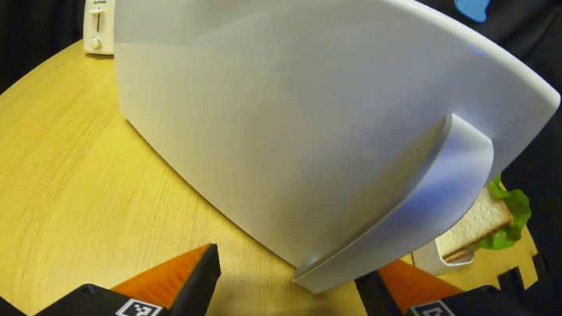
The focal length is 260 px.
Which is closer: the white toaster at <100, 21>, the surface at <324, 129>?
surface at <324, 129>
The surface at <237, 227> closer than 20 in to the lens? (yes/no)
Yes
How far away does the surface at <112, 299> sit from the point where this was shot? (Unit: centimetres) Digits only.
6.8
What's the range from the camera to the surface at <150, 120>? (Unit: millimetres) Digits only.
220
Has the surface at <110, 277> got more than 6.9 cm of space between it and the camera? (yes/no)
Yes
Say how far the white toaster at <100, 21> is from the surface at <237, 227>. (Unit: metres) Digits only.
0.502
